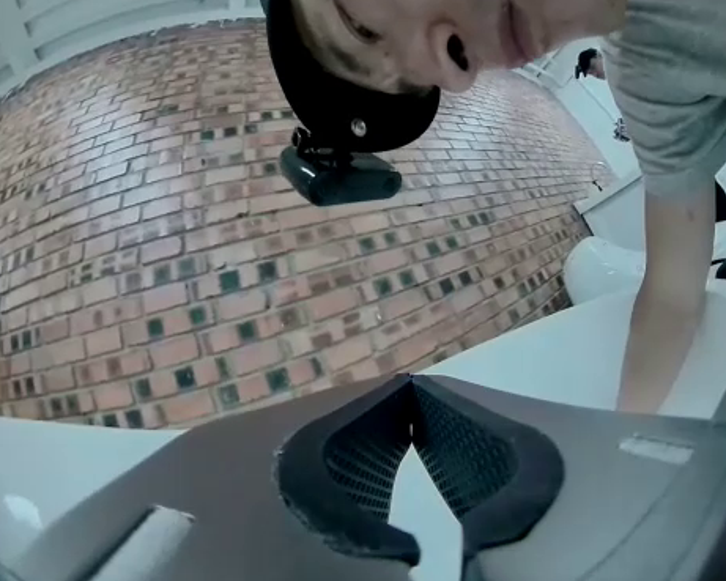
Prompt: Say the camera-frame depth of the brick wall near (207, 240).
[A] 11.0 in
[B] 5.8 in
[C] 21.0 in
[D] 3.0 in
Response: [C]

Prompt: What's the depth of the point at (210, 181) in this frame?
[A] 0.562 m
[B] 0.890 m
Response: [A]

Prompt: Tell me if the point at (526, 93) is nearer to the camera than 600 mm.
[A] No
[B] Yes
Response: [A]

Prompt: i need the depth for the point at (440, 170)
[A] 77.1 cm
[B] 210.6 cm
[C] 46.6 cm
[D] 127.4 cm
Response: [A]

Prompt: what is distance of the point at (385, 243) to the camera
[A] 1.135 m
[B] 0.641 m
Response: [B]

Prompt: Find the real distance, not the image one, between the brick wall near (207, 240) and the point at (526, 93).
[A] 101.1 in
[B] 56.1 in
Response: [A]

